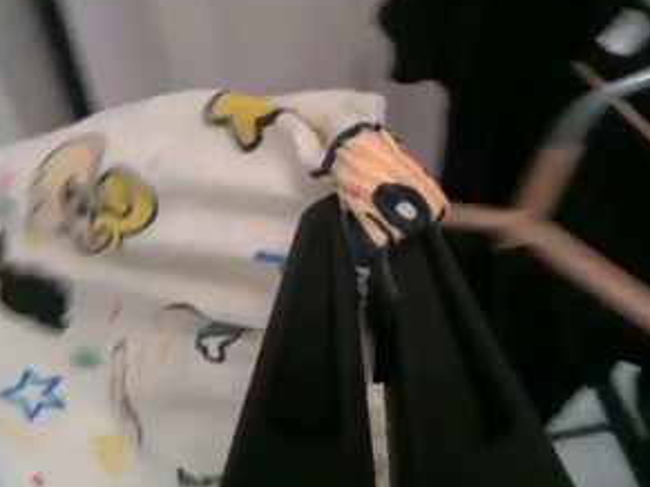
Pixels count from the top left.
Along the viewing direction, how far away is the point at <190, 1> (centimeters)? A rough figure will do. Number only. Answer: 93
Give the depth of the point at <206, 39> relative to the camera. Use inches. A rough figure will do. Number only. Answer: 39
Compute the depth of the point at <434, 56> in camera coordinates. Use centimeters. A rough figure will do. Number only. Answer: 67
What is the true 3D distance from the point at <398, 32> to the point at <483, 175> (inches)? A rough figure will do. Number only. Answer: 6
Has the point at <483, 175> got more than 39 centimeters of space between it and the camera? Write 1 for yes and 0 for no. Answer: 1
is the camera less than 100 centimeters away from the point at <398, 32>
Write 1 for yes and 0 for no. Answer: 1
